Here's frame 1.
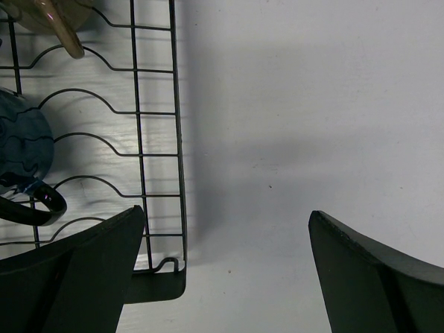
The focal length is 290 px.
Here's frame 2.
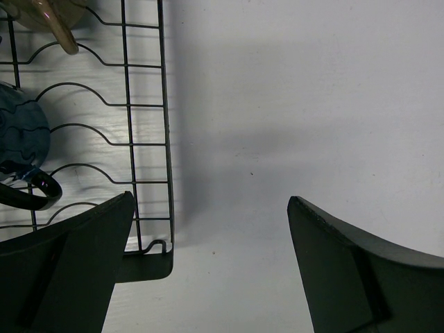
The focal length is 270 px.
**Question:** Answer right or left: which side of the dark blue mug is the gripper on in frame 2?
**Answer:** right

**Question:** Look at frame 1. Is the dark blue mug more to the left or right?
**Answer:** left

